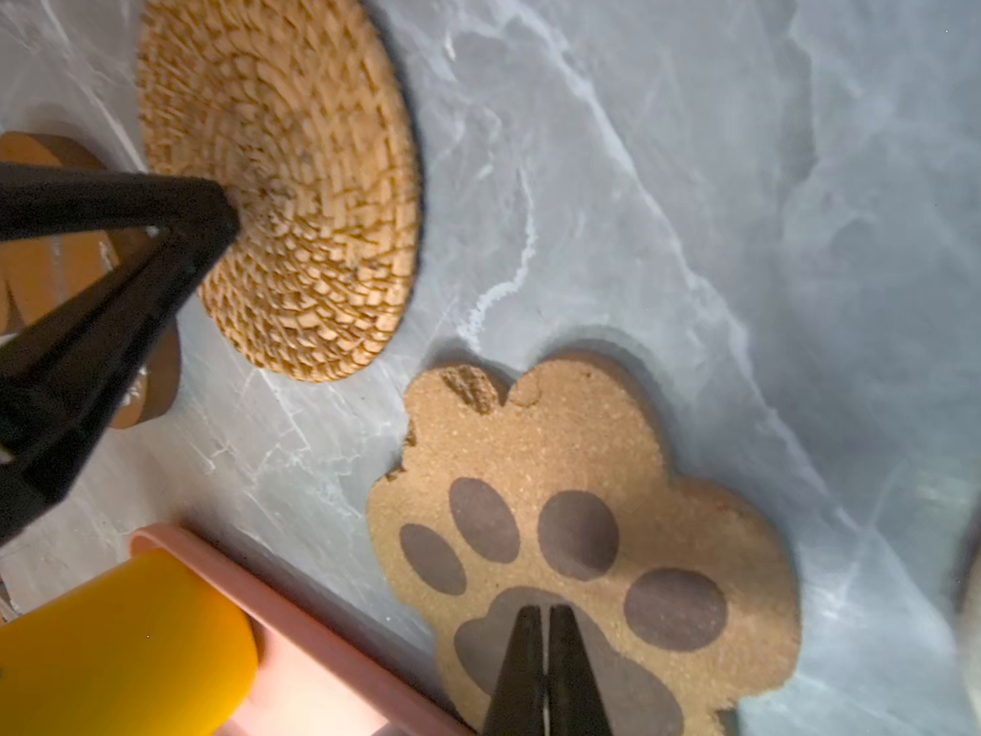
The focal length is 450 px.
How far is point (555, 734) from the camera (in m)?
0.063
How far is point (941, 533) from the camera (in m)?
0.077
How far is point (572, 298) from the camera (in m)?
0.094
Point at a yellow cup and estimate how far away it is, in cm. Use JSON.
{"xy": [107, 663], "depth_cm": 15.9}
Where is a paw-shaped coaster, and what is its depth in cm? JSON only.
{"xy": [572, 540], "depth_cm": 10.5}
